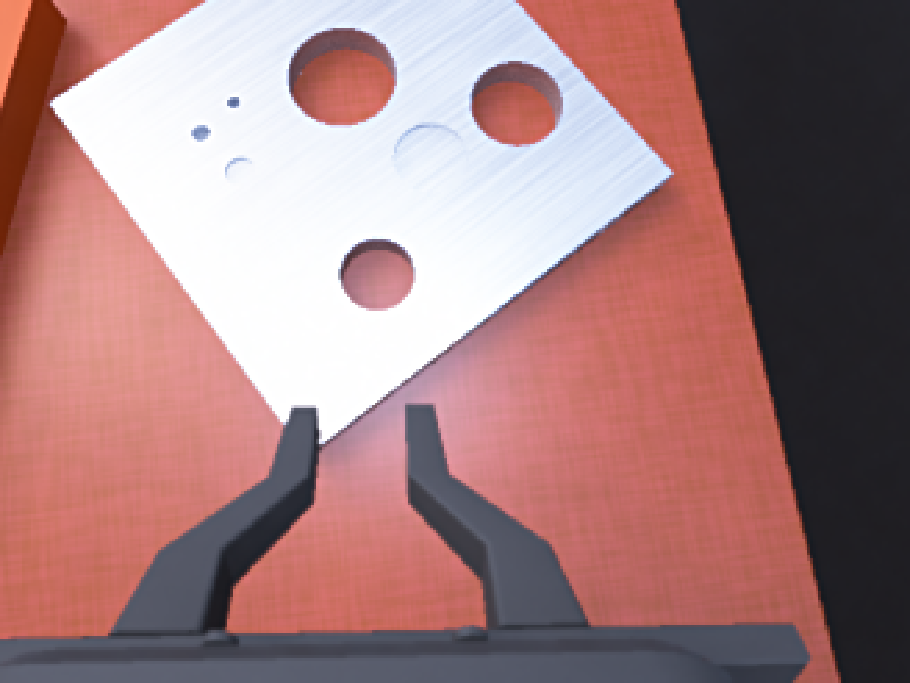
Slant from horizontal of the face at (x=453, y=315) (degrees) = 1
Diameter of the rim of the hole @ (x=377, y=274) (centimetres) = 3.0
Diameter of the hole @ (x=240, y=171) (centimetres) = 1.3
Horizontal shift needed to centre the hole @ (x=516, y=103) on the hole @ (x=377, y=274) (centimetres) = 9.2
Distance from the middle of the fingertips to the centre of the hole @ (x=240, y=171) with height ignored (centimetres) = 12.0
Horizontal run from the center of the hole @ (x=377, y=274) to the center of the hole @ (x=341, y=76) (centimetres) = 8.6
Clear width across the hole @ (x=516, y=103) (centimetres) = 3.8
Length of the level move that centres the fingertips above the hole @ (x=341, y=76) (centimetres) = 14.9
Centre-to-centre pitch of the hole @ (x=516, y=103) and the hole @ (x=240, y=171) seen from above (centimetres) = 11.6
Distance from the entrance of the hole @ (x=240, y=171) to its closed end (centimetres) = 0.3
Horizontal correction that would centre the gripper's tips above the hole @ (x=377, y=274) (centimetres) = 6.3
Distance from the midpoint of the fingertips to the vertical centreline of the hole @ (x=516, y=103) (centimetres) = 14.7
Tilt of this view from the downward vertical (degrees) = 12
